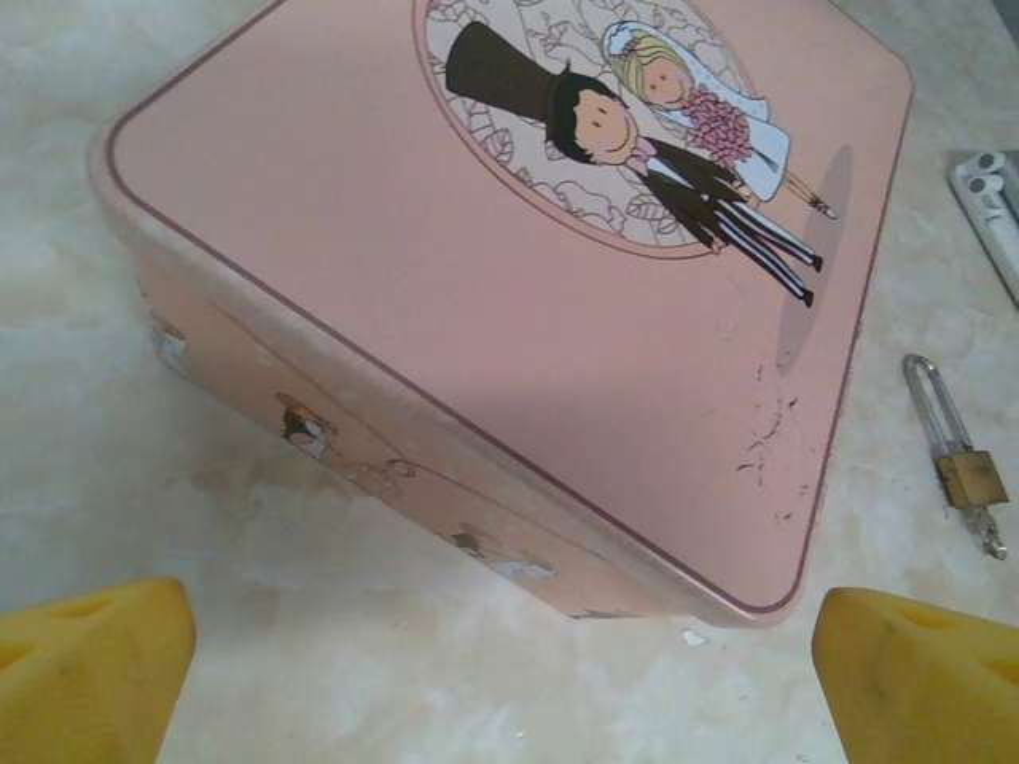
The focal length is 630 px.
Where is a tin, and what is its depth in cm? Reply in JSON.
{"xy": [478, 239], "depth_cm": 14.3}
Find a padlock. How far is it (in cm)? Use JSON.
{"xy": [967, 467], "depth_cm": 29.5}
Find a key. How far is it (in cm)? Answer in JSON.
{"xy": [991, 534], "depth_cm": 30.3}
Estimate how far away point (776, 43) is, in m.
0.220
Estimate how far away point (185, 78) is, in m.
0.129
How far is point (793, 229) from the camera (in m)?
0.187
